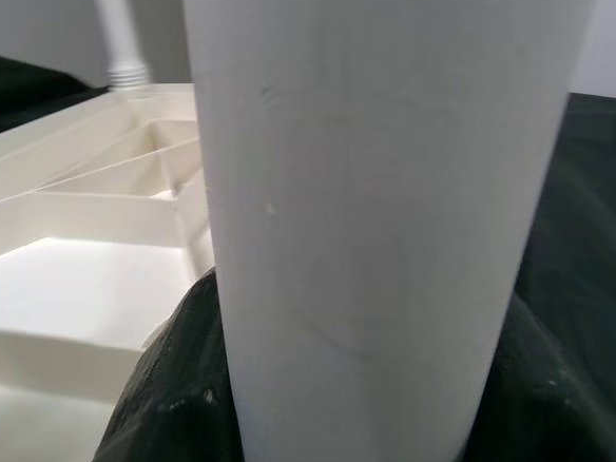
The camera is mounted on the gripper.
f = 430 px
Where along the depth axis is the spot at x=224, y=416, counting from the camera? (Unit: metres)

Approx. 0.057 m.

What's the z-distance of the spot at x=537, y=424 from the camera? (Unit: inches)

Approx. 2.2 in.

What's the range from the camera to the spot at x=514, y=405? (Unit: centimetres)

Approx. 5.6 cm.

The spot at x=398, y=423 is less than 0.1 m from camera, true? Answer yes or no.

Yes.

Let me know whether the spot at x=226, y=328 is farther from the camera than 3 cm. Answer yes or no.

Yes.

